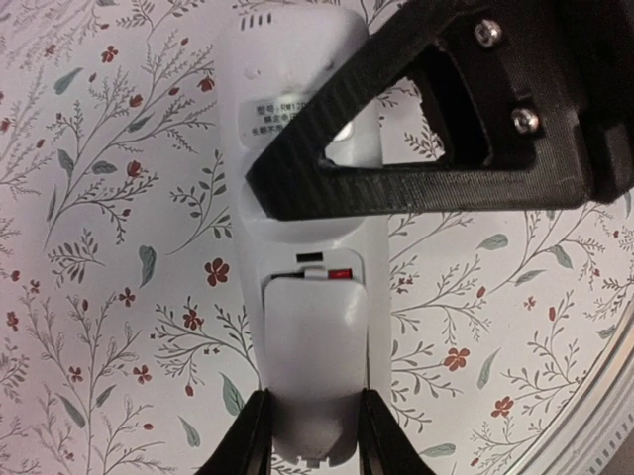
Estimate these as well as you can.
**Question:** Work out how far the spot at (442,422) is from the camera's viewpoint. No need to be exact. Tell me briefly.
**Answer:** It's roughly 20 cm from the lens.

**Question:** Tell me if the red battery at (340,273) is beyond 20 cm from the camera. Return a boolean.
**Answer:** false

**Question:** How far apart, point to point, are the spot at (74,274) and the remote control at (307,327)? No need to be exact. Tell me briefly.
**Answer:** My estimate is 21 cm.

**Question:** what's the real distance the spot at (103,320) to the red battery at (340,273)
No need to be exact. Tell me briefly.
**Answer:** I get 20 cm.

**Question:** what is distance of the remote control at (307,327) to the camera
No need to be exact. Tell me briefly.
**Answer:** It's roughly 9 cm from the lens.

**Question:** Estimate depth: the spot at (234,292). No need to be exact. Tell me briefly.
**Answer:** Roughly 20 cm from the viewpoint.

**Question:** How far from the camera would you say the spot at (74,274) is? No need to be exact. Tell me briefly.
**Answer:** Its depth is about 20 cm.

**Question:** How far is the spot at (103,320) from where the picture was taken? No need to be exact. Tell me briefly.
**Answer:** Its depth is about 20 cm.

